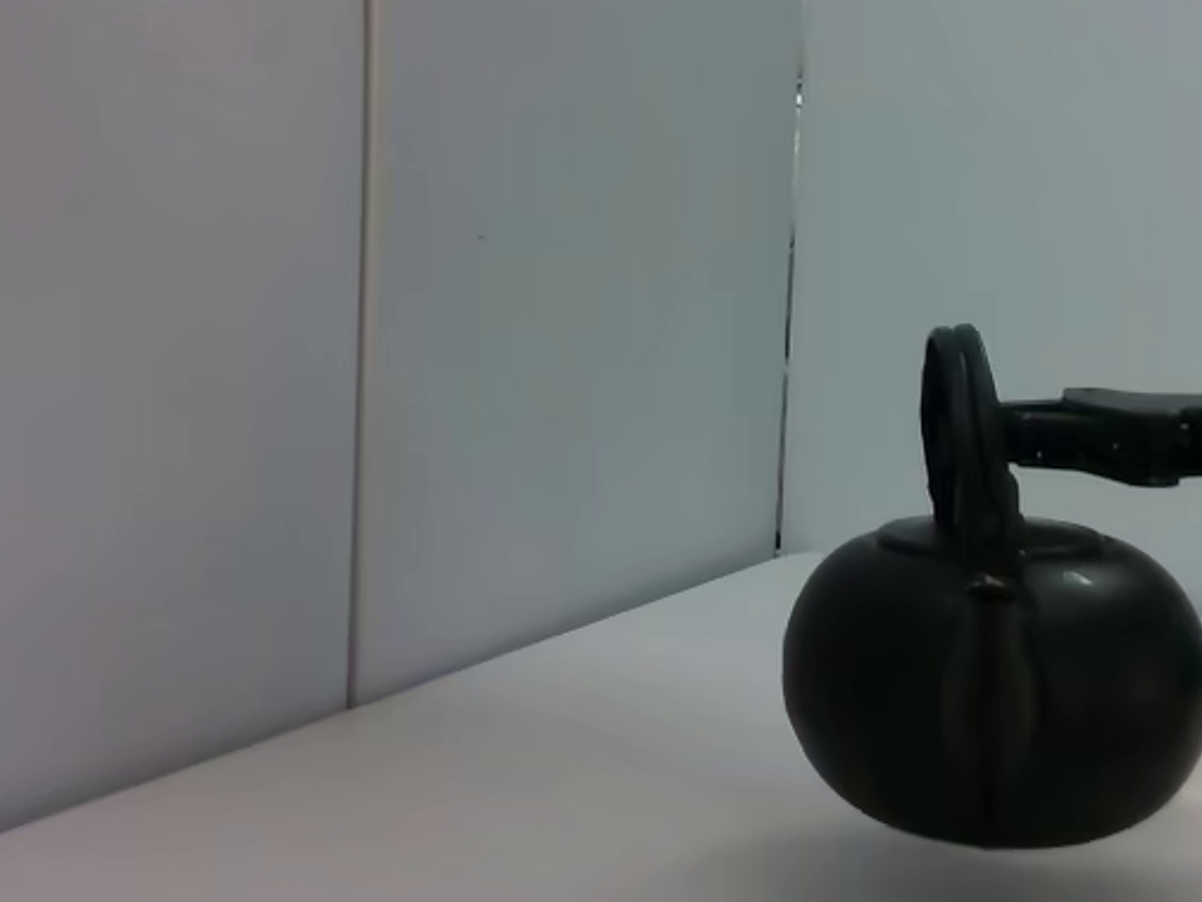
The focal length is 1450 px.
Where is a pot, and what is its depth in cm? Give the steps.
Pixel: (998, 686)
Endpoints: (810, 758), (1093, 533)
Apparent size = √((1093 − 810)² + (758 − 533)²) = 362 px
Physical size ≈ 10.9 cm
Depth = focal length × physical size ÷ apparent size = 1450 × 10.9 ÷ 362 = 43.7 cm
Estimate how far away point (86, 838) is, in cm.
50.4
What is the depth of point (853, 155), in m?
0.959
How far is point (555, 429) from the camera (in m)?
0.762
